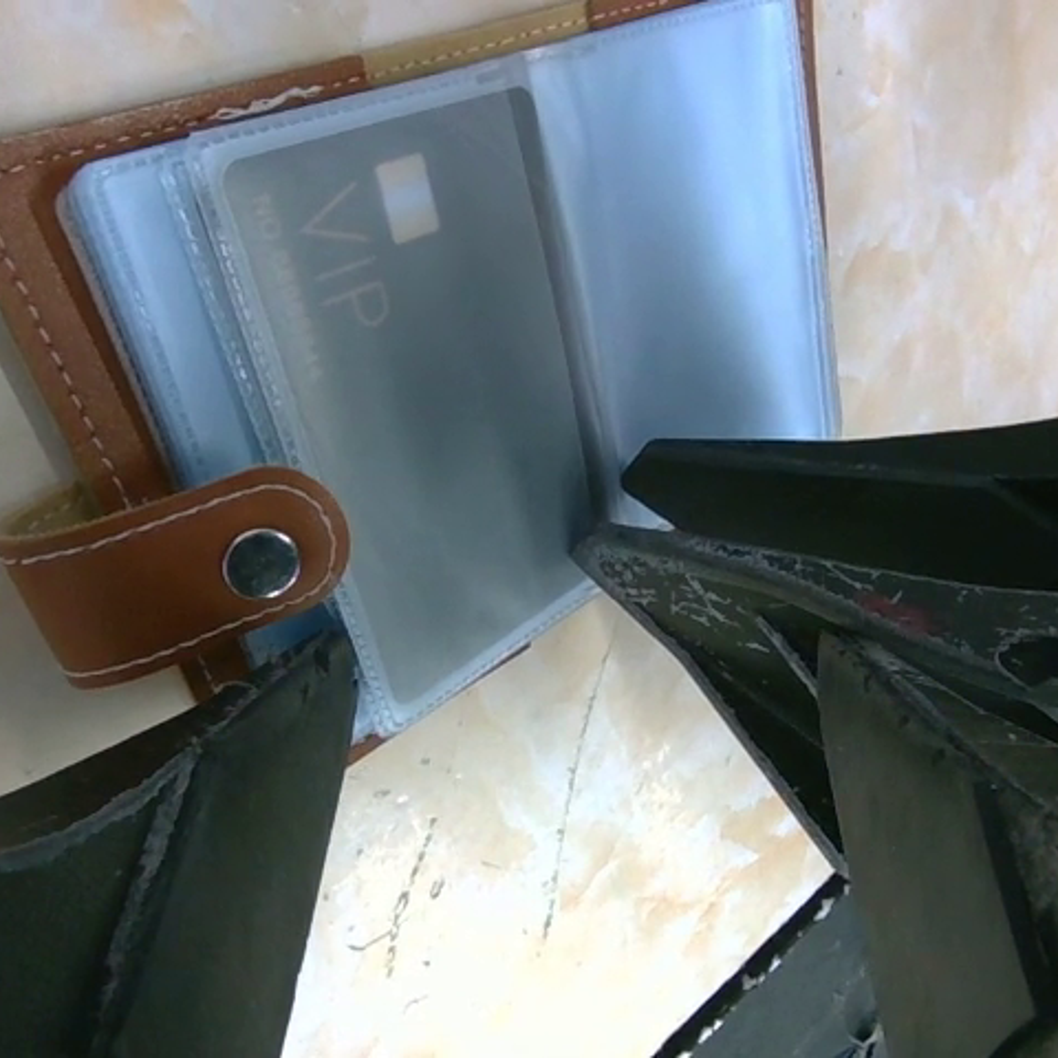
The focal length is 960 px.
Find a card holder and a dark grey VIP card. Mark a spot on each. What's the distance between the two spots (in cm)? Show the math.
Card holder: at (159, 446), depth ≈ 12.3 cm
Dark grey VIP card: at (382, 214), depth ≈ 13.6 cm
Difference in the image plane ≈ 4.3 cm
Depth difference = 13.6 − 12.3 = 1.3 cm
Total distance = √(difference in the image plane² + depth difference²) = √(4.3² + 1.3²) = 4.5 cm
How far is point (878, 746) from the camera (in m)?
0.12
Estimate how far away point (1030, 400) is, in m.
0.31
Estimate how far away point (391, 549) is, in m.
0.15
